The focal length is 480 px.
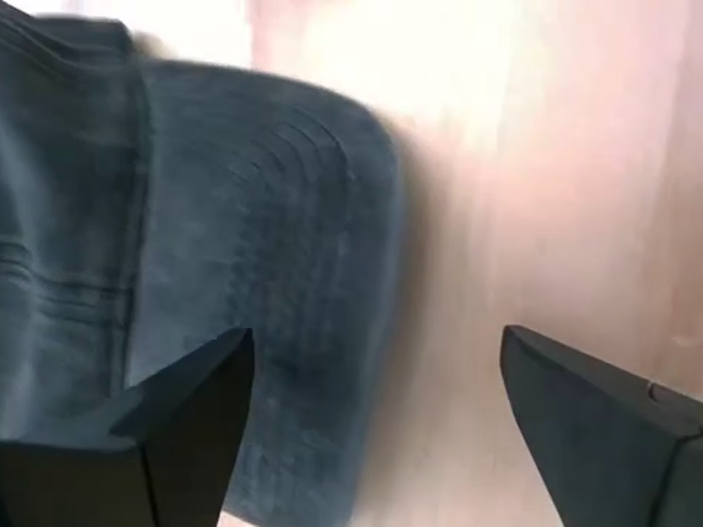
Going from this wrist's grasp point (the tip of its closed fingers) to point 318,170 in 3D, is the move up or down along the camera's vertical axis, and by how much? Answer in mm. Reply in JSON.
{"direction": "up", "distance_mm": 44}

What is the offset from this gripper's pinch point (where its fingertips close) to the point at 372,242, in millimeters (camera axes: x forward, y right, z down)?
(11, -2, -25)

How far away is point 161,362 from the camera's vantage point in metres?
0.129

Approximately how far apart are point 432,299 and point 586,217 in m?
0.043

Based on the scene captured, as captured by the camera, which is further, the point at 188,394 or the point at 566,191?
the point at 566,191

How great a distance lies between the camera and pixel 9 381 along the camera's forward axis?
150mm

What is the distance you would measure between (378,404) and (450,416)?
2.2 centimetres

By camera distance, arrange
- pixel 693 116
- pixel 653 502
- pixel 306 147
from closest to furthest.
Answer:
pixel 653 502, pixel 693 116, pixel 306 147

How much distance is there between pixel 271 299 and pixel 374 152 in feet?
0.151

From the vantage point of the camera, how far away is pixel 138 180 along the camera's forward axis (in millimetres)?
135

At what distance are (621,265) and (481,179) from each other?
3.8cm

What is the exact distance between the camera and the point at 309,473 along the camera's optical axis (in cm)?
12.6

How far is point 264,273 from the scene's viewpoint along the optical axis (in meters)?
0.123

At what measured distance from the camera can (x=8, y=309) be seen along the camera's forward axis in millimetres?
149

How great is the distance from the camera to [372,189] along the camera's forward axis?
0.121 meters

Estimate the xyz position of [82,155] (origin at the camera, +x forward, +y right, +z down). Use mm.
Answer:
(135, -78, -31)

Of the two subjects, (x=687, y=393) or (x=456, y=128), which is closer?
(x=687, y=393)

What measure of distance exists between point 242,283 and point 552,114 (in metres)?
0.087

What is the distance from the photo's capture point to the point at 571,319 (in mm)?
112

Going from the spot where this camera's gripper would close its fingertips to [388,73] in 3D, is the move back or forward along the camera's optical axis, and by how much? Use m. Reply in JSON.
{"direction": "forward", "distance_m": 0.026}

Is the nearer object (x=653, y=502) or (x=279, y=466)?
(x=653, y=502)

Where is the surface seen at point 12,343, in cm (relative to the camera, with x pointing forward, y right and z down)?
(14.9, -11.0, 2.6)

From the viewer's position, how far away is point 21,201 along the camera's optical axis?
13.7 centimetres

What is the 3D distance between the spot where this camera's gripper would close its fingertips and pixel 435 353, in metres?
0.027

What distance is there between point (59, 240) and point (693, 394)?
0.538 feet

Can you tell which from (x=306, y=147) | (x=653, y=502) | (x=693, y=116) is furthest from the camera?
(x=306, y=147)

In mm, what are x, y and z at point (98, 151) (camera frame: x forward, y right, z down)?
(136, -74, -33)
